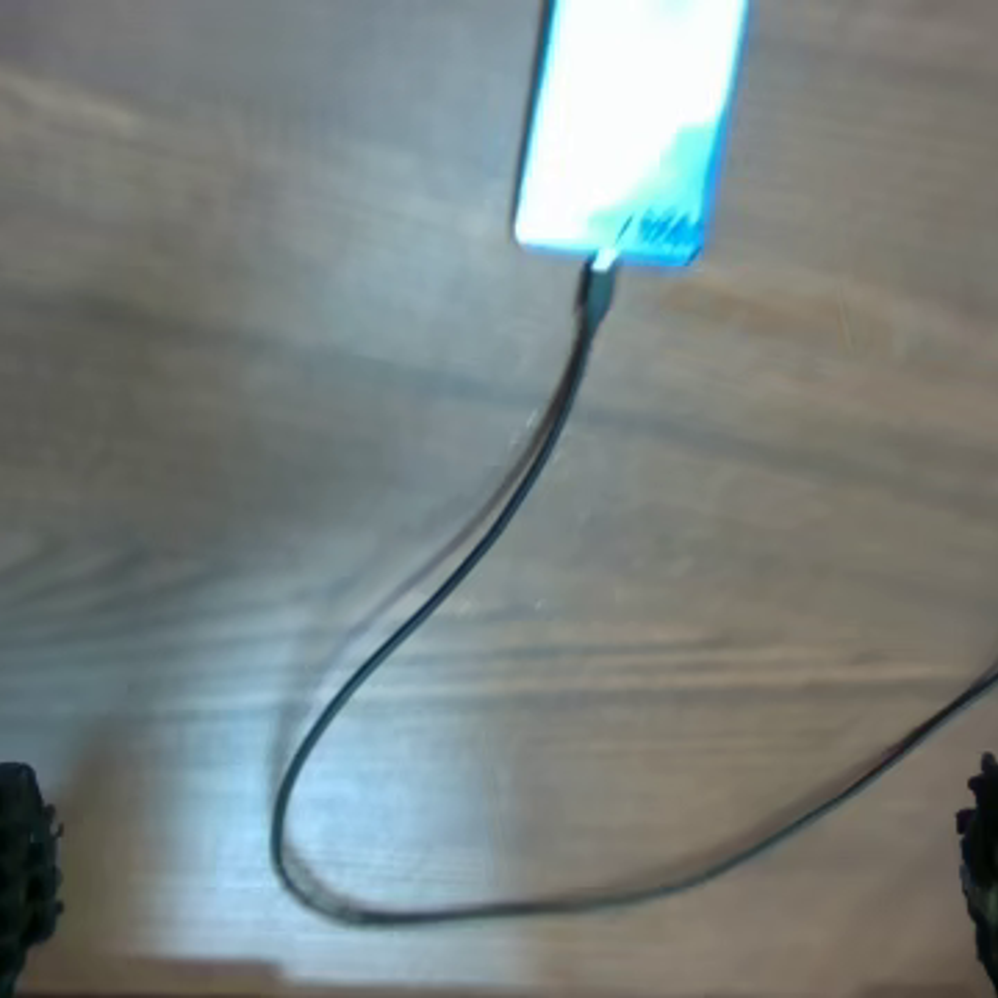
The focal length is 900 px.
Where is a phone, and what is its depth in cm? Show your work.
Location: (638, 54)
Edges: (533, 106), (721, 138)
Apparent size = √((721 − 533)² + (138 − 106)²) = 191 px
True size ≈ 7.5 cm
Depth = focal length × true size / apparent size = 900 × 7.5 / 191 = 35.3 cm
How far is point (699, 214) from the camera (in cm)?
35.2
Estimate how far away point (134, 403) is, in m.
0.335
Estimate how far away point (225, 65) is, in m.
0.313
